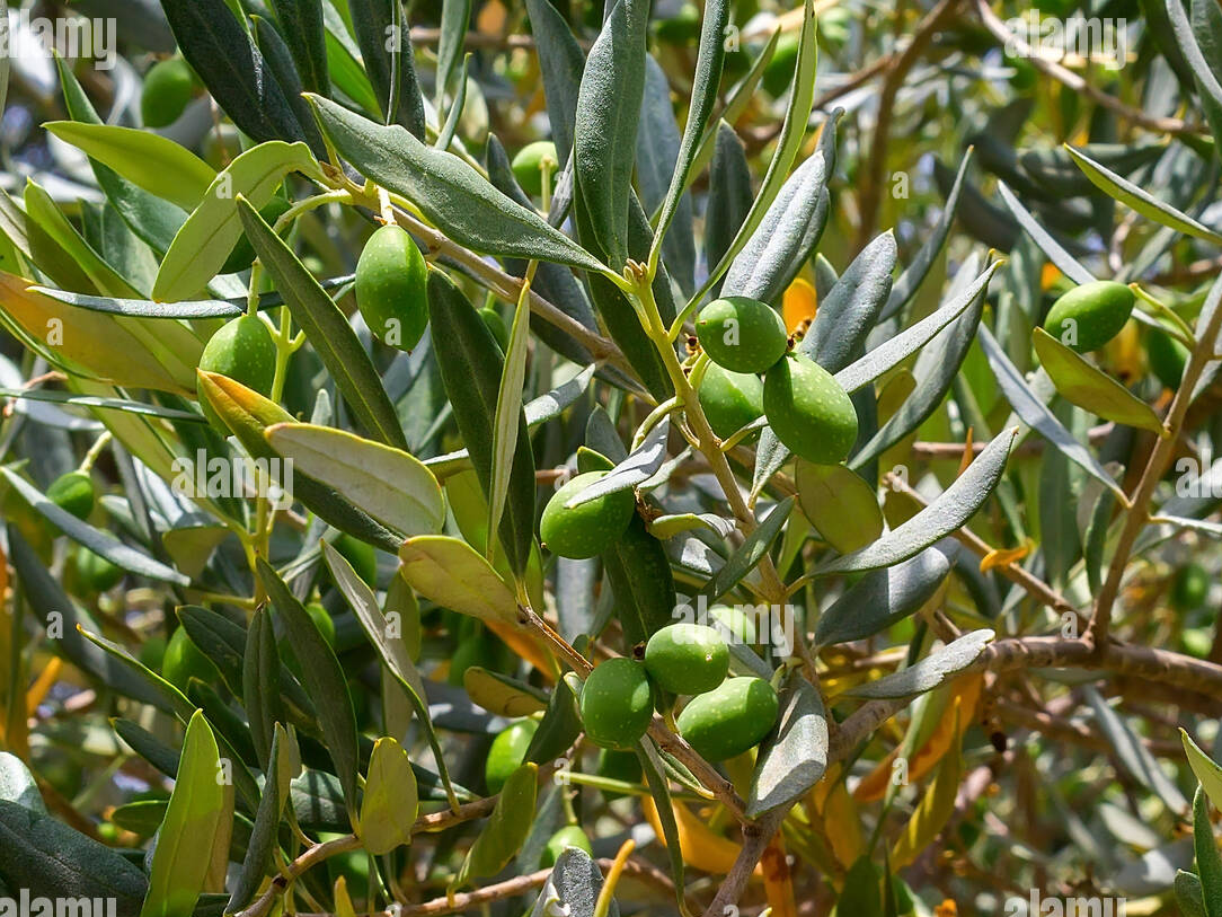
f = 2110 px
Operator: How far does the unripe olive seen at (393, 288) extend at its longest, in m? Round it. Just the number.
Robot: 0.02
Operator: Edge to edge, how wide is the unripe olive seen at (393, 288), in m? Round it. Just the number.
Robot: 0.01
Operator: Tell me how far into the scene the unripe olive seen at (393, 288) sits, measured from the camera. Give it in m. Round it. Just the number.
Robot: 0.34
